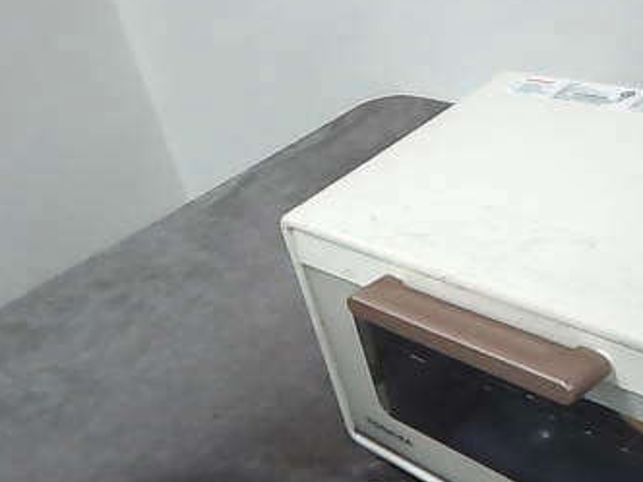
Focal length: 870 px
need distance the spot at pixel <130, 415> to the spot at pixel <268, 405>
(in millimeters) Roughly is fine.
118 millimetres
What's the depth to the spot at pixel <382, 362> in millimeters? Roughly is fine.
520 millimetres
From this vantage point, how far off is the spot at pixel <388, 70> in millimeters? Roughly is fine.
1131 millimetres
Estimate how far from the lens the spot at pixel <57, 268> is. (in millimeters) Roughly is fine.
1711 millimetres
Checking: how far is the spot at pixel <130, 415> from my camera right now in millimeters? Roughly is fine.
712 millimetres
